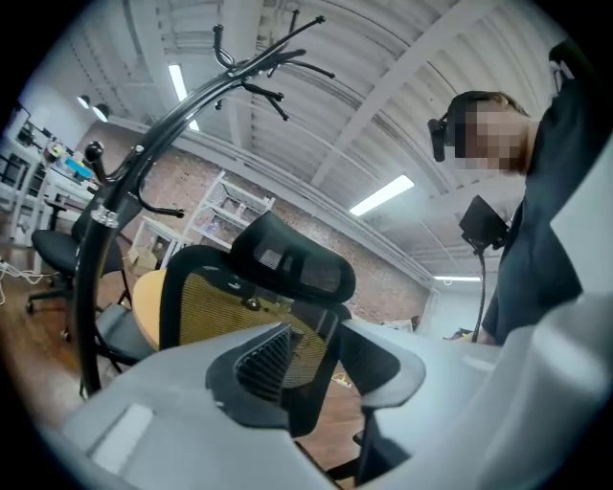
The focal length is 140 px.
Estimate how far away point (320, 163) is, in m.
2.438
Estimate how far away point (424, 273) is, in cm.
338.5
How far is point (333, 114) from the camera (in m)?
1.487
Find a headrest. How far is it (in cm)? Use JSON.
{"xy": [278, 257], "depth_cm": 33.3}
